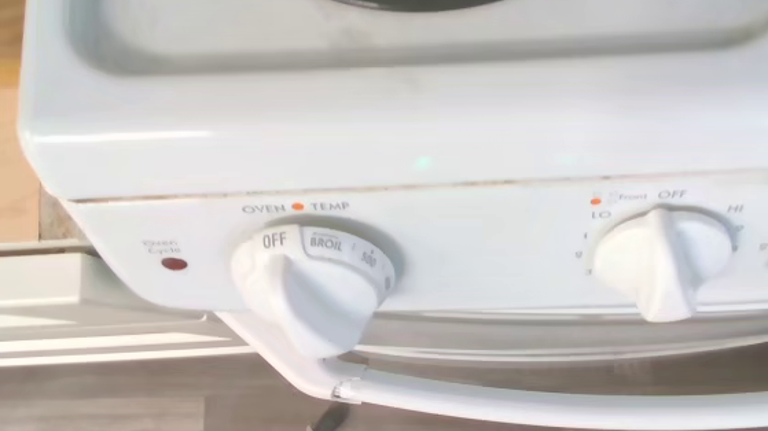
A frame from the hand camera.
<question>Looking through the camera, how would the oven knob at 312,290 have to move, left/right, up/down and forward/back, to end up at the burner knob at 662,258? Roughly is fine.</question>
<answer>right: 12 cm / up: 1 cm / back: 1 cm</answer>
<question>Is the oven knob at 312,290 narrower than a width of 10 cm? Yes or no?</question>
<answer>yes</answer>
